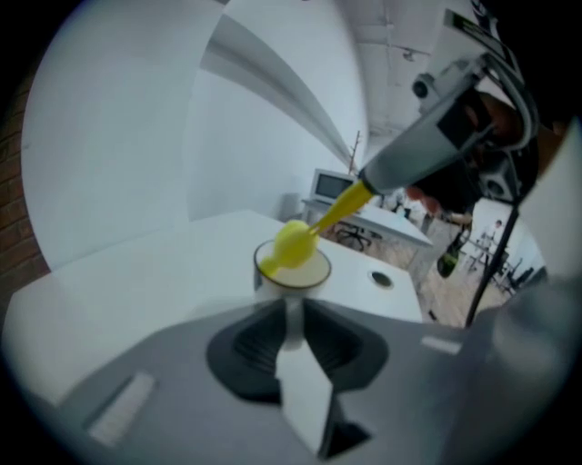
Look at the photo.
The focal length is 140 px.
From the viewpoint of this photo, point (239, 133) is 53.0 cm away.
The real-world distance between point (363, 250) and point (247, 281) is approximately 231.1 cm.
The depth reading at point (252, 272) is 23.5 cm.
